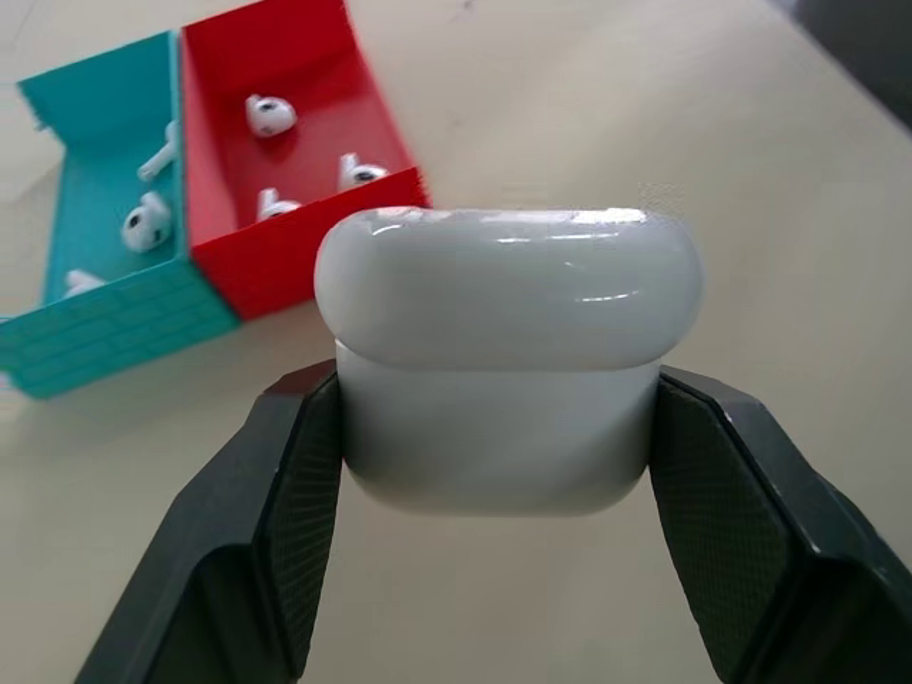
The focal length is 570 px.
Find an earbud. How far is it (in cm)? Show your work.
Position in the image: (147, 227)
Endpoints: (133, 211), (163, 242)
Apparent size = √((163 - 133)² + (242 - 211)²) = 43 px
True size ≈ 2.2 cm
Depth = focal length · true size / apparent size = 570 · 2.2 / 43 = 29.2 cm
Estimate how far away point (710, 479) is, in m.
0.073
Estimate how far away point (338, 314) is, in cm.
7.8
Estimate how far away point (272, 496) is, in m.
0.063
